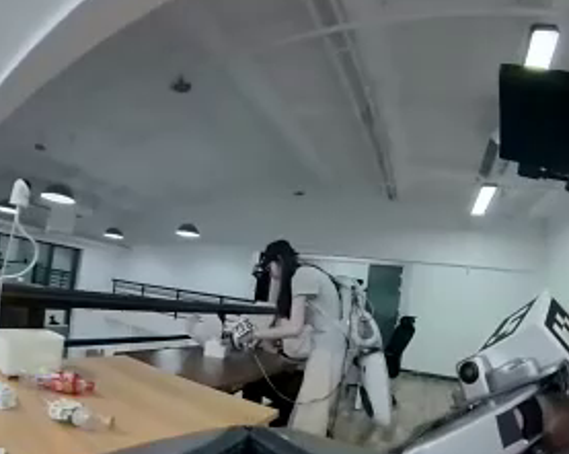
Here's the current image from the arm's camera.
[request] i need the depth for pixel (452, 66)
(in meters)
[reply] Around 2.733 meters
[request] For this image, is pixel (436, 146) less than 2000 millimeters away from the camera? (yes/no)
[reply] No
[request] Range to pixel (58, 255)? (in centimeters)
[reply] Around 516.1 centimeters
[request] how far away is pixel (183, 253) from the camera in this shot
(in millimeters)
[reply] Around 5767 millimeters
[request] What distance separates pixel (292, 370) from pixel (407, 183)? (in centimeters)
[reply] Around 445.5 centimeters
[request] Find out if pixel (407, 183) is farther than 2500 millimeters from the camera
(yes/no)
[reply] Yes
